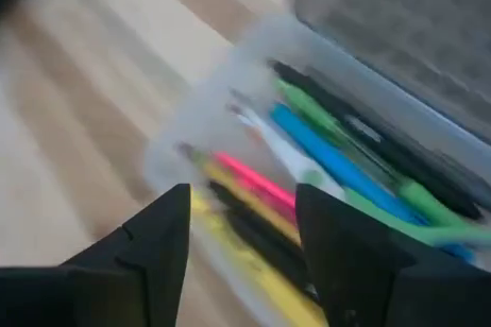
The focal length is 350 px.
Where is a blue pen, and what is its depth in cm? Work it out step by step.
Location: (322, 151)
Edge pixels: (272, 111), (407, 221)
Apparent size = sqrt((407 - 272)^2 + (221 - 111)^2) = 174 px
Actual size ≈ 10.0 cm
Distance = focal length * actual size / apparent size = 350 * 10.0 / 174 = 20.1 cm
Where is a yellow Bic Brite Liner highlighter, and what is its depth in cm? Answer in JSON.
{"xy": [297, 307], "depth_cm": 18.6}
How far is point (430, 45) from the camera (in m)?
0.213
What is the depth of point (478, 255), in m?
0.174
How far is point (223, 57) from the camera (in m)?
0.265
